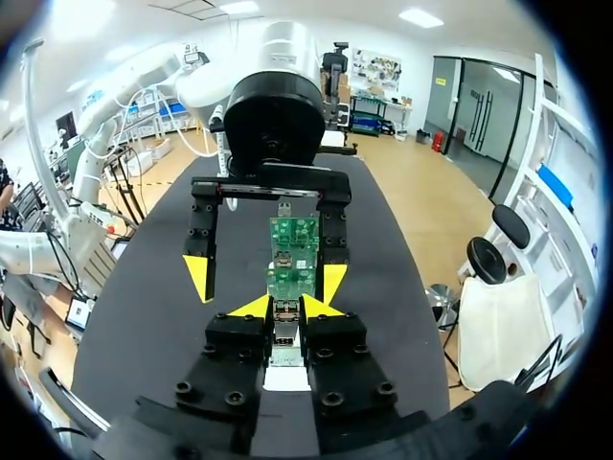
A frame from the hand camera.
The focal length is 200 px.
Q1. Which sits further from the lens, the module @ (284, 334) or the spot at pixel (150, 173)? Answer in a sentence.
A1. Depth comparison of the spot at pixel (150, 173) and the module @ (284, 334): the farther is the spot at pixel (150, 173).

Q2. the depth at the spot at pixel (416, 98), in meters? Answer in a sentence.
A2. The estimated depth of the spot at pixel (416, 98) from the camera is 3.263 meters.

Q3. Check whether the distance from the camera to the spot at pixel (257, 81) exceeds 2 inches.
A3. yes

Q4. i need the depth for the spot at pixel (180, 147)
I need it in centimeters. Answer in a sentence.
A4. The camera is separated from the spot at pixel (180, 147) by 304.7 centimeters.

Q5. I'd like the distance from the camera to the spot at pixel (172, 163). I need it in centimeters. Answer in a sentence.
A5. Looking through the camera, the spot at pixel (172, 163) is about 254.5 centimeters away.

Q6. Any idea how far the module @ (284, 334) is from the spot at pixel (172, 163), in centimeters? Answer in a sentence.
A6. The module @ (284, 334) and the spot at pixel (172, 163) are 316.8 centimeters apart.

